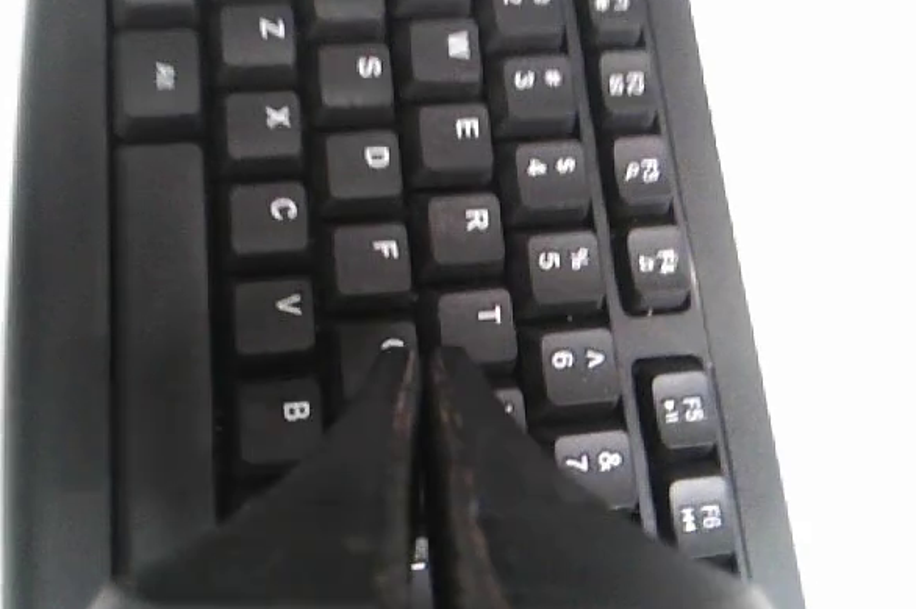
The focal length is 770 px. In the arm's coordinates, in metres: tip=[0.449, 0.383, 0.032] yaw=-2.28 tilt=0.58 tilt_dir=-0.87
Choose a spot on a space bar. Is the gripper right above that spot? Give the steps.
Space bar: pixel (163, 505)
Spot straight below the gripper: (407, 436)
Offset right in the image ≈ -0.042 m
Offset up in the image ≈ -0.012 m
Image right, in the arm's axes = (cos(yaw), sin(yaw)) = (cos(-2.28), sin(-2.28)) = (-0.651, -0.759)
Image up, in the arm's axes = (-sin(yaw), cos(yaw)) = (0.759, -0.651)
Move = offset right * image right + offset up * image up = -0.042 * (-0.651, -0.759) + (-0.012) * (0.759, -0.651) = (0.018, 0.040) m
New position = tip + move = (0.449, 0.383) + (0.018, 0.040) = (0.467, 0.423) m
Distance to move = sqrt(0.018^2 + 0.040^2) = 0.044 m
Lined up (within 0.02 m)? 0.044 >= 0.02, so no
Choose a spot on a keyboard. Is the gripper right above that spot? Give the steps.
Keyboard: pixel (341, 122)
Spot straight below the gripper: (407, 436)
Offset right in the image ≈ -0.014 m
Offset up in the image ≈ 0.061 m
Image right, in the arm's axes = (cos(yaw), sin(yaw)) = (cos(-2.28), sin(-2.28)) = (-0.651, -0.759)
Image up, in the arm's axes = (-sin(yaw), cos(yaw)) = (0.759, -0.651)
Move = offset right * image right + offset up * image up = -0.014 * (-0.651, -0.759) + 0.061 * (0.759, -0.651) = (0.055, -0.029) m
New position = tip + move = (0.449, 0.383) + (0.055, -0.029) = (0.504, 0.354) m
Distance to move = sqrt(0.055^2 + (-0.029)^2) = 0.062 m
Lined up (within 0.02 m)? 0.062 >= 0.02, so no
